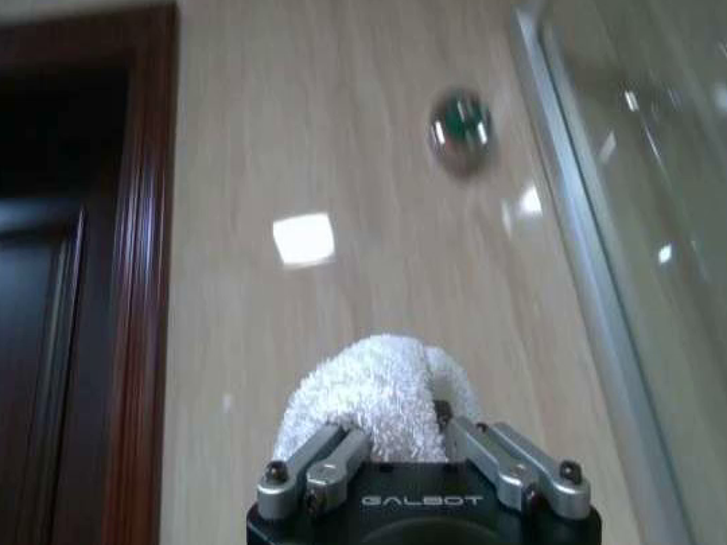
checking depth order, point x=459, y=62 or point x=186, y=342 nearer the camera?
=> point x=186, y=342
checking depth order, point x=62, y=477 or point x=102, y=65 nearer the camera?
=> point x=62, y=477
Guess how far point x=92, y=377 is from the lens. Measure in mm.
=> around 600 millimeters
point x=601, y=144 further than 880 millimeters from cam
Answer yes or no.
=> no
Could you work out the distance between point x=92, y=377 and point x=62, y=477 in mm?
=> around 96 millimeters
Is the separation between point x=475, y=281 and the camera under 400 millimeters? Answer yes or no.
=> no
